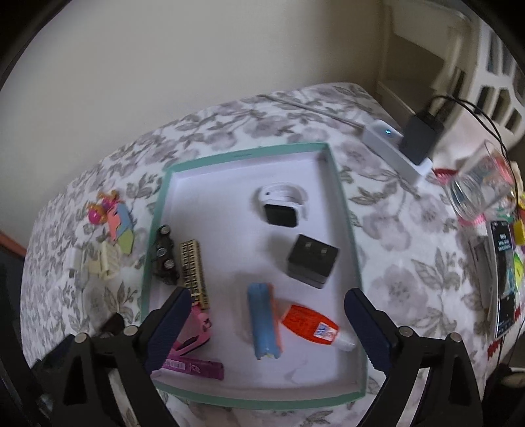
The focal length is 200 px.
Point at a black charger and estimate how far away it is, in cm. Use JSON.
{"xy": [312, 259], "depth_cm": 15.9}
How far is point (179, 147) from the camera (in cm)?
33.2
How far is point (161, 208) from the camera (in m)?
0.248
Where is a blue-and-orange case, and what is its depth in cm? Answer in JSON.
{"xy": [264, 319], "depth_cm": 15.7}
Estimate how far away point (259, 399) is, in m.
0.152
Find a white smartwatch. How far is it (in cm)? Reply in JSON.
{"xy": [282, 207], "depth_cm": 20.4}
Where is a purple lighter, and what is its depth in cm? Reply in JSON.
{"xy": [194, 365], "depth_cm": 17.0}
